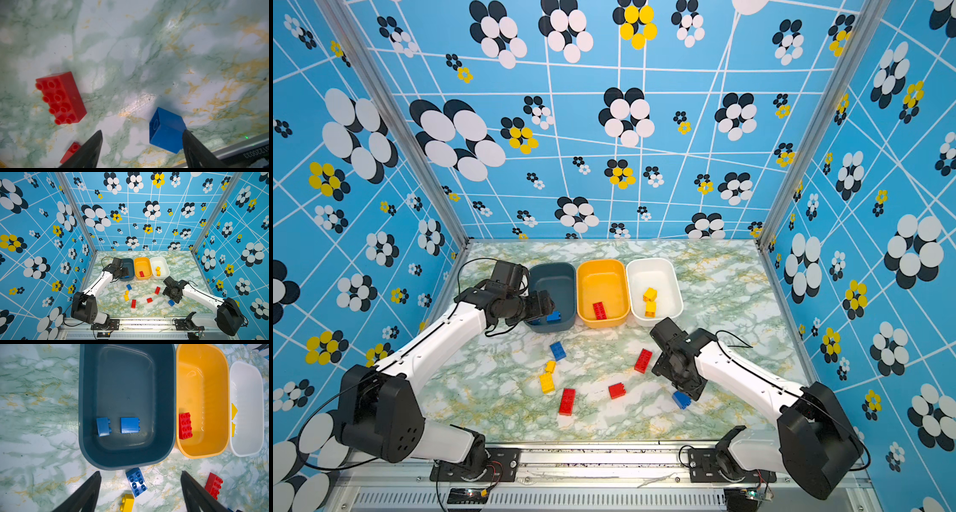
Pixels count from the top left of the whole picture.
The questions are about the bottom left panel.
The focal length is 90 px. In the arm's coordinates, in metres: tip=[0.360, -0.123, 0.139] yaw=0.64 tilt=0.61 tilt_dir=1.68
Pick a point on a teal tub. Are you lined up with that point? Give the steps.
Teal tub: pixel (126, 380)
Spot straight below the gripper: (120, 449)
Gap right in the image ~ 0.013 m
Gap up in the image ~ 0.148 m
Image right, in the arm's axes = (cos(yaw), sin(yaw)) = (cos(0.64), sin(0.64)) = (0.802, 0.597)
Image up, in the arm's axes = (-sin(yaw), cos(yaw)) = (-0.597, 0.802)
Move = gap right * image right + gap up * image up = 0.013 * (0.802, 0.597) + 0.148 * (-0.597, 0.802) = (-0.078, 0.126) m
Target = tip + move = (0.360, -0.123) + (-0.078, 0.126) = (0.282, 0.003) m
Length of the move = sqrt((-0.078)**2 + 0.126**2) = 0.148 m
Lined up (within 0.02 m)? 0.148 >= 0.02, so no
